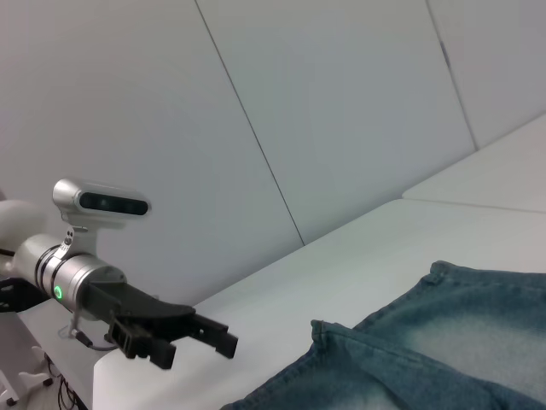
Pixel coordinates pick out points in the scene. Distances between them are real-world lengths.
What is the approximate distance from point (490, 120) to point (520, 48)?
0.482 ft

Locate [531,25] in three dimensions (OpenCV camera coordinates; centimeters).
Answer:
(47.9, -34.3, 98.6)

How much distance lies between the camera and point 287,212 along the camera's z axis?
911 mm

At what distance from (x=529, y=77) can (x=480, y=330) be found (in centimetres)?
72.1

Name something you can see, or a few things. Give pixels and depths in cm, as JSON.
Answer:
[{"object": "leg hems", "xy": [384, 342], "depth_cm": 45.5}]

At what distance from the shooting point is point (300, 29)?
2.883ft

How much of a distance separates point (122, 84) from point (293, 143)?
29.5cm

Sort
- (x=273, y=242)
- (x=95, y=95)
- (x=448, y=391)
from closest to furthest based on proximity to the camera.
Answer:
(x=448, y=391) < (x=95, y=95) < (x=273, y=242)

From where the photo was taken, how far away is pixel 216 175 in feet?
2.852

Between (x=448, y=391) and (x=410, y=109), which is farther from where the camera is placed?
(x=410, y=109)

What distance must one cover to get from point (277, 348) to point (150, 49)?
0.510 metres

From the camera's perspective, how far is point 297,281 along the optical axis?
76.1 centimetres

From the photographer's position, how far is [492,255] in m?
0.585

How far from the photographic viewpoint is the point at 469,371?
414 millimetres

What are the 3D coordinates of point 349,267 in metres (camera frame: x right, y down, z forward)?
(0.100, 0.086, 0.726)

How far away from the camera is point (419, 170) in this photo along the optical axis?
0.966 metres

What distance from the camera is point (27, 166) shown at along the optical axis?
0.781 m

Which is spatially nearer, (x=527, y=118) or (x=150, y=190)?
(x=150, y=190)
